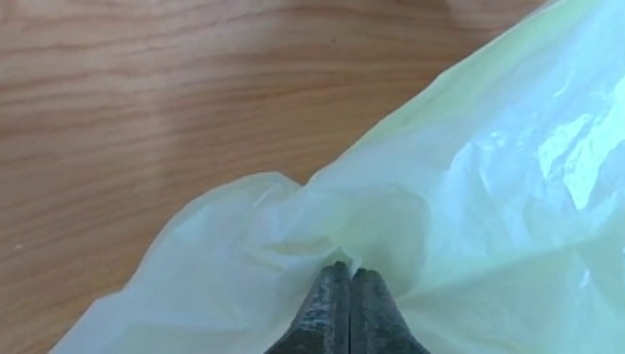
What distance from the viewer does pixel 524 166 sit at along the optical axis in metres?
0.14

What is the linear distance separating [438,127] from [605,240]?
47 millimetres

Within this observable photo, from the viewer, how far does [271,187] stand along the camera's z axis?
172 millimetres

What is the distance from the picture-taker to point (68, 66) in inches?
6.02

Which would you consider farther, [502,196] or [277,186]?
[277,186]

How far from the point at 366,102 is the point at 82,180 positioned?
63 mm

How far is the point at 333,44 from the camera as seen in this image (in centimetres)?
17.1

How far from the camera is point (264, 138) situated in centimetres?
17.1

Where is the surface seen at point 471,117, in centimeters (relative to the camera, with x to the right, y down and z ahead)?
(2.9, -1.1, 14.0)

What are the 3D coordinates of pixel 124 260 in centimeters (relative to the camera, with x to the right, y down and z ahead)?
(-3.9, 1.8, 16.8)

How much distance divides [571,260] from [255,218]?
65mm

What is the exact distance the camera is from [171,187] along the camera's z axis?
16.7 centimetres

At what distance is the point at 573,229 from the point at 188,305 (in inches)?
3.07

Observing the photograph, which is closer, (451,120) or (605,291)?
(451,120)

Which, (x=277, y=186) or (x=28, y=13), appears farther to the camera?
(x=277, y=186)

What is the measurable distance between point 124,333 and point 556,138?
3.71 inches

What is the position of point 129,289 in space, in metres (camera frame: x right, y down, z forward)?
(-0.038, 0.024, 0.167)

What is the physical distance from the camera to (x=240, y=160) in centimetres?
17.1

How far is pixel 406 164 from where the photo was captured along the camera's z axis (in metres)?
0.14

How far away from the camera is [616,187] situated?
15.4 centimetres

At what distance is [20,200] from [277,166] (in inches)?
2.07
